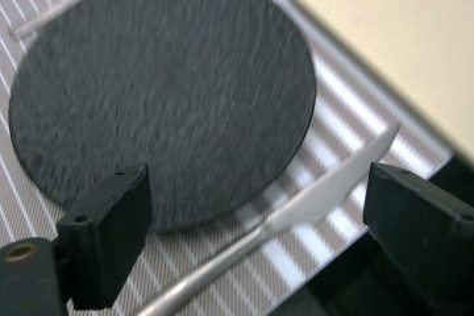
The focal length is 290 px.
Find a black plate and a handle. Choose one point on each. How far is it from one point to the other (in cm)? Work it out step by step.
Black plate: at (166, 83), depth ≈ 21.3 cm
Handle: at (174, 296), depth ≈ 16.8 cm
Offset in the image plane ≈ 13.8 cm
Depth offset = 21.3 - 16.8 = 4.5 cm
Straight-line distance = sqrt(offset in the image plane^2 + depth offset^2) = sqrt(13.8^2 + 4.5^2) = 14.5 cm
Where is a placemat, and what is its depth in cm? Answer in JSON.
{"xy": [8, 213], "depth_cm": 19.2}
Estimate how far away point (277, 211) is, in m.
0.185
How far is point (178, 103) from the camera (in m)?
0.207
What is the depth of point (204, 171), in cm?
18.0
